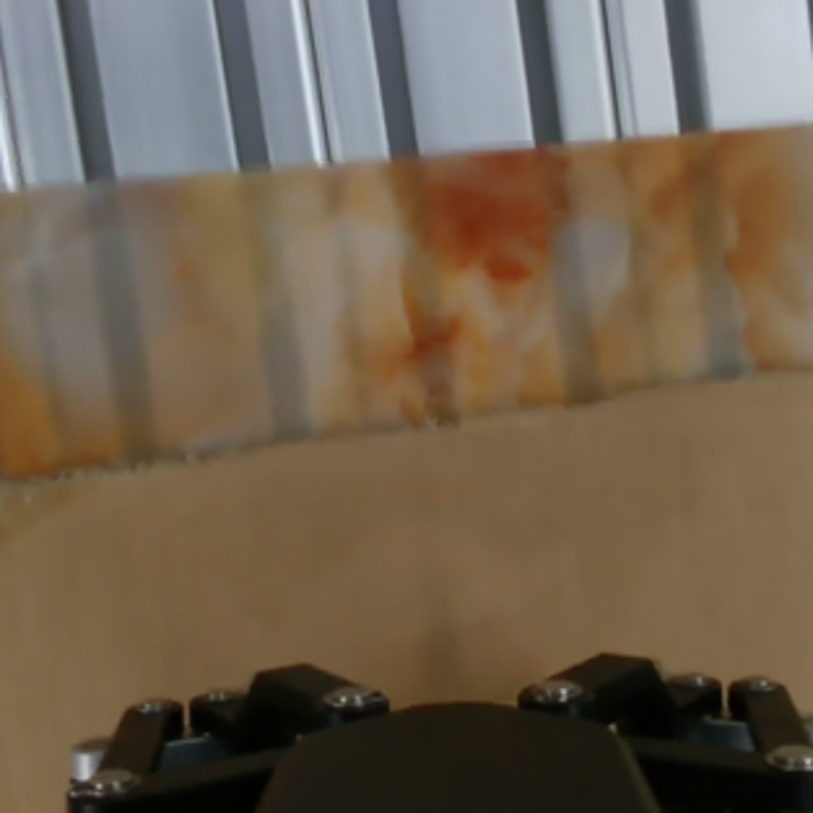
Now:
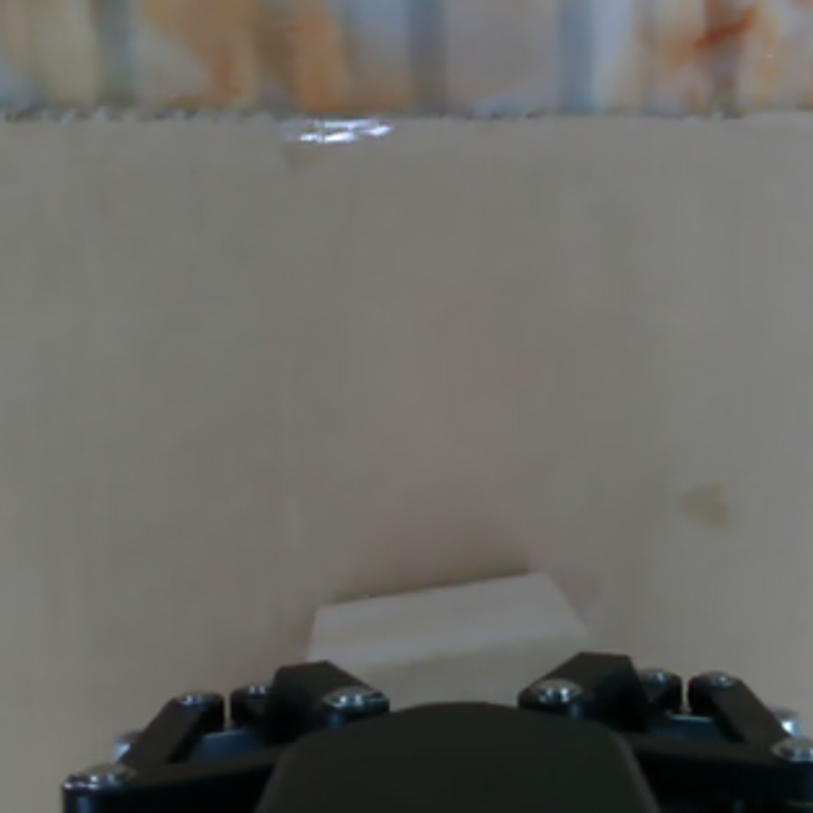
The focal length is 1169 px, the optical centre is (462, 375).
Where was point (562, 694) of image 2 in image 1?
on the gripper
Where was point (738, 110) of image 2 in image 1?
[455, 414]
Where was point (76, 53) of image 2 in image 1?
out of view
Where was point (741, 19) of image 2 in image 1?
[448, 327]
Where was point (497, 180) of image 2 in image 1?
[214, 522]
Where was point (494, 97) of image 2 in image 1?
[206, 436]
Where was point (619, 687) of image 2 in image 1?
on the gripper
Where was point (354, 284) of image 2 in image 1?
[80, 645]
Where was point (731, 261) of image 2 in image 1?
[463, 569]
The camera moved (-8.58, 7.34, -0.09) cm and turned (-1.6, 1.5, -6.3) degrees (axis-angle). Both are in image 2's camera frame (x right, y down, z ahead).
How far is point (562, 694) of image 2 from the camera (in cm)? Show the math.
Same point in image 1: it moves with the camera, so can't triangulate
Depth ≈ 15.0 cm
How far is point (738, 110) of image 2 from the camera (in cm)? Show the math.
Same point in image 1: (455, 414)
Lens distortion: small
Corrected for the turn = (455, 414) rotated by (1.6, -1.5, 6.3) degrees = (422, 379)
Parallax in x = 422 - 738 = -316 px
Pixels from centre = 422 - 462 = -40 px
Depth = (focal length * move right - pixels from centre * move ahead) / parallax = (1169 * (-8.58) - (-40) * (-0.09)) / (-316) = (-10030.02 - 3.6) / (-316) = -10033.62 / (-316) = 31.8 cm
